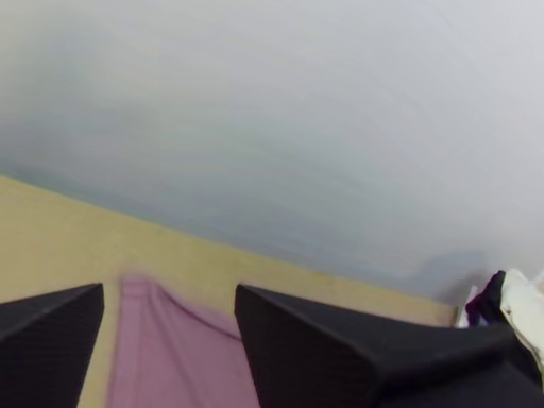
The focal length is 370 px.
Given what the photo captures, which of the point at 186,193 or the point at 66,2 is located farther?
the point at 186,193

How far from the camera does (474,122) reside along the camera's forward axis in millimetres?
506

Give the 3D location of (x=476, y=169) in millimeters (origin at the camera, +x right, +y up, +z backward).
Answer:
(372, 57, -580)

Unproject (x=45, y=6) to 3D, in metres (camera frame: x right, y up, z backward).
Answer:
(-0.235, 0.224, -0.305)

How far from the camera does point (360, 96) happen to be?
1.508ft

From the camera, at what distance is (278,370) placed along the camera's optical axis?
0.262 ft

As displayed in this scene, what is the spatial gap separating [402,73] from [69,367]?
47.8cm

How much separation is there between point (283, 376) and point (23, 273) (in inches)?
14.10

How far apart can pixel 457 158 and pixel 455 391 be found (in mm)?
591

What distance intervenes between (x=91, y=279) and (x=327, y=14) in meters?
0.400

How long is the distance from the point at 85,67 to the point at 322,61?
11.21 inches

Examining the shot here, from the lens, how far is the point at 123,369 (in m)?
0.316

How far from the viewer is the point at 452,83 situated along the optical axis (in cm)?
45.4

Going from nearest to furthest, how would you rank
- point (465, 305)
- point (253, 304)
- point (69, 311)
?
1. point (69, 311)
2. point (253, 304)
3. point (465, 305)

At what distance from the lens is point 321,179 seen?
554 millimetres

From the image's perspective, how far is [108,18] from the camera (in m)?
0.336

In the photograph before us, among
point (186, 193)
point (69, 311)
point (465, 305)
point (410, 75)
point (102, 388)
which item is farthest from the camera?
point (465, 305)

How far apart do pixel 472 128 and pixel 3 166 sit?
28.80 inches

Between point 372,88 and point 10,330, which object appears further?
point 372,88

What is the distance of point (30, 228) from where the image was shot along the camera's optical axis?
35.7 cm

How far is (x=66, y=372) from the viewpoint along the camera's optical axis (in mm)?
66

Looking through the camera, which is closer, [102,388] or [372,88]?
[102,388]

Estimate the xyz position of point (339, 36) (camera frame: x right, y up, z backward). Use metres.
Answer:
(0.089, 0.191, -0.396)
